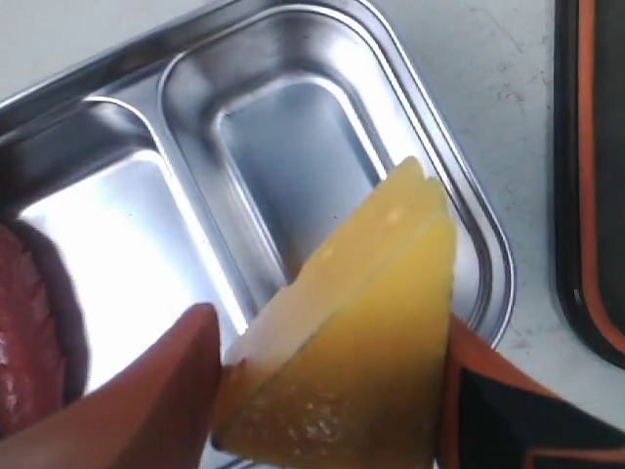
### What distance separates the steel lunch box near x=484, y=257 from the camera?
about 6.4 inches

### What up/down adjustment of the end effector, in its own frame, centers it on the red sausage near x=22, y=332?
down 1.6 inches

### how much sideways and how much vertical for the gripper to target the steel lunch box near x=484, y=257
right 2.3 inches, up 0.0 inches

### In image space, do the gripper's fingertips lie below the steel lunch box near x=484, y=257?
yes

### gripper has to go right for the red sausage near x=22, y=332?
no

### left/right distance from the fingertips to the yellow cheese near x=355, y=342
right 0.3 inches

